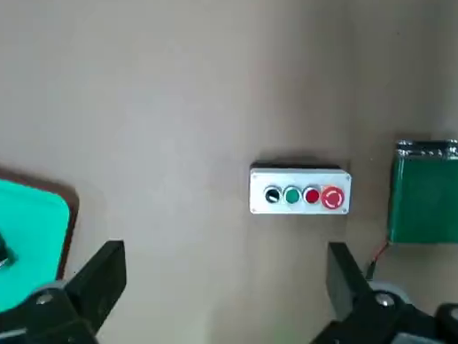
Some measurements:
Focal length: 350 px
<question>If a slot were cut just big enough for the white control box near (279, 191) to pass through lying flat, could the red button near (332, 195) also pass through it?</question>
<answer>Yes.</answer>
<question>For a product photo, which of the red button near (332, 195) or the white control box near (279, 191) would fit in the smaller light tent?</question>
<answer>The red button.</answer>
<question>In a 1x2 grid whose cells are indexed by increasing x, which cell contains the red button near (332, 195), column 0 or column 1?</question>
<answer>Column 1.</answer>
